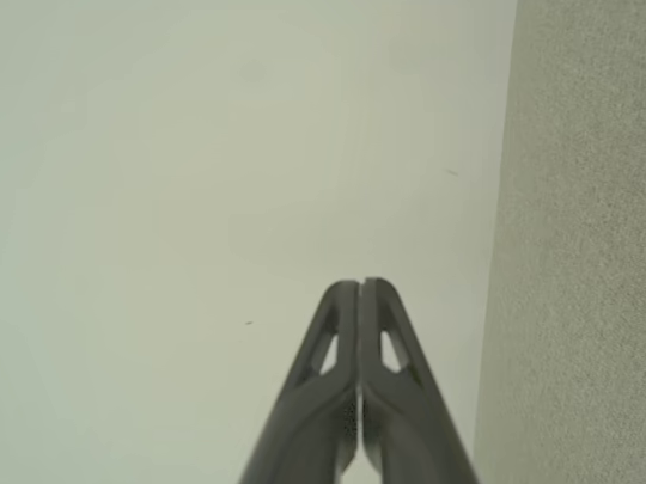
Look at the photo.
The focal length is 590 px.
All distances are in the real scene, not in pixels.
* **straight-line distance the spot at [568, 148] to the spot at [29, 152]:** 46.5 cm
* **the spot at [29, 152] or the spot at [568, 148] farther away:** The spot at [29, 152]
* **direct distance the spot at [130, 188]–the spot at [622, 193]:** 44.4 cm
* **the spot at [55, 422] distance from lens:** 64.0 cm
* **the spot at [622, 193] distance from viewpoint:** 23.8 cm
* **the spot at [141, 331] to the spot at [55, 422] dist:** 14.9 cm
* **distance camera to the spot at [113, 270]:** 58.7 cm
